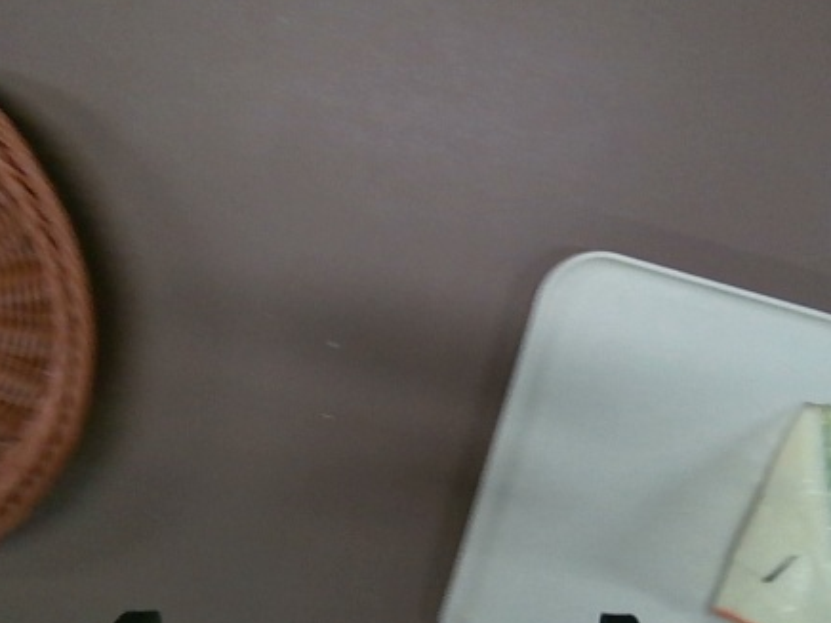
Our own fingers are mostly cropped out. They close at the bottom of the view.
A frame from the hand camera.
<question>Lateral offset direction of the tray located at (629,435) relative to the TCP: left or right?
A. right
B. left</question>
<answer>A.</answer>
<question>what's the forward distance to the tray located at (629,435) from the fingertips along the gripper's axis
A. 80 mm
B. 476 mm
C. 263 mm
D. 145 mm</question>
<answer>C.</answer>
